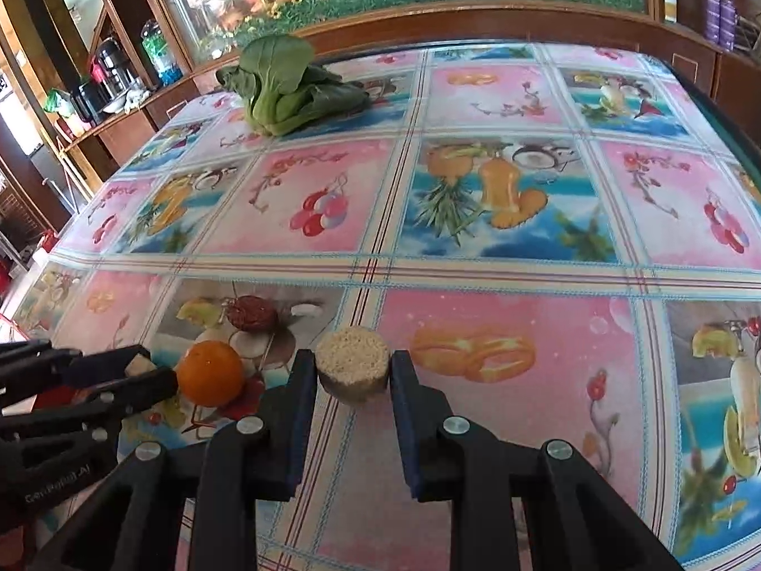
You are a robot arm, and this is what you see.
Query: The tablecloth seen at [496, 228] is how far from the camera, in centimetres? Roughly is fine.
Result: about 18 centimeters
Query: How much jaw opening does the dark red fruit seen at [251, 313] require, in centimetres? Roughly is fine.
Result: about 2 centimeters
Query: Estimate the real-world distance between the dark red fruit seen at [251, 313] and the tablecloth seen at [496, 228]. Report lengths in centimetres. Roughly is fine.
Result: about 14 centimeters
